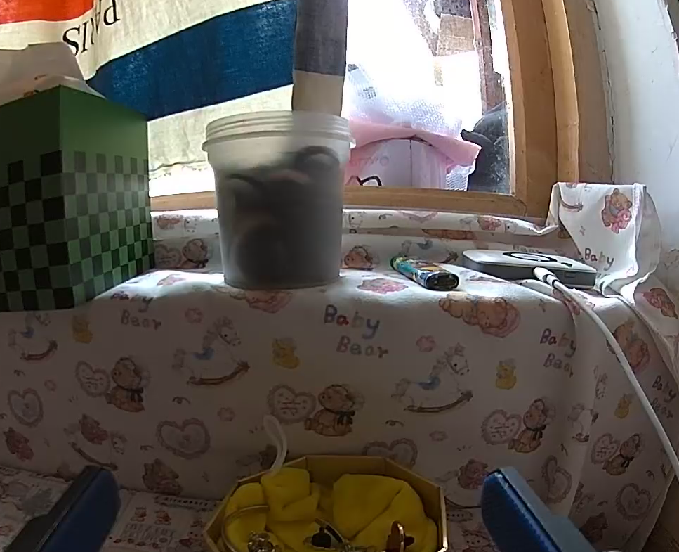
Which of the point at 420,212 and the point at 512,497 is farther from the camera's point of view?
the point at 420,212

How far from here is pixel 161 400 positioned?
244 millimetres

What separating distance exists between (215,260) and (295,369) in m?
0.141

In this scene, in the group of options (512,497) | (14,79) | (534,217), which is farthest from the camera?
(534,217)

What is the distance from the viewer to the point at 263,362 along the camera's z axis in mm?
242

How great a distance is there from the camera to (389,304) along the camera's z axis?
23.6 centimetres

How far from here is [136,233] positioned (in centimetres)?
30.3

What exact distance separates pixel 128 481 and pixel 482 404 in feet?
0.820

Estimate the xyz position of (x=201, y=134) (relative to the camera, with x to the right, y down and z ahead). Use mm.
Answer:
(-102, -112, 308)

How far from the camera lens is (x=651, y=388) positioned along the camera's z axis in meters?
0.244

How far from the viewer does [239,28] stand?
0.252 metres

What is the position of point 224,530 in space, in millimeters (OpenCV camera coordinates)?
(-57, 126, 182)

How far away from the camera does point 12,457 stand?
0.821 ft

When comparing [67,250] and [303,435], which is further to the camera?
[303,435]

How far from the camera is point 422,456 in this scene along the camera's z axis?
0.254 meters

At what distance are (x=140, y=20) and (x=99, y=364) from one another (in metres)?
0.261

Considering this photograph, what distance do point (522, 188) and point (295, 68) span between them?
10.07 inches

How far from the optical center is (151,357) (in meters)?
0.241

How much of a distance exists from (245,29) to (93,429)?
0.294 meters

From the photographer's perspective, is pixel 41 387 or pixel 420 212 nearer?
pixel 41 387

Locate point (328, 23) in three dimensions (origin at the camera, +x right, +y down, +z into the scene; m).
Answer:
(-0.003, -0.156, 0.231)

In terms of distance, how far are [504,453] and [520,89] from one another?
335 millimetres

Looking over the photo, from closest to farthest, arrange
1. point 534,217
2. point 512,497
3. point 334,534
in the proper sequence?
point 512,497 < point 334,534 < point 534,217
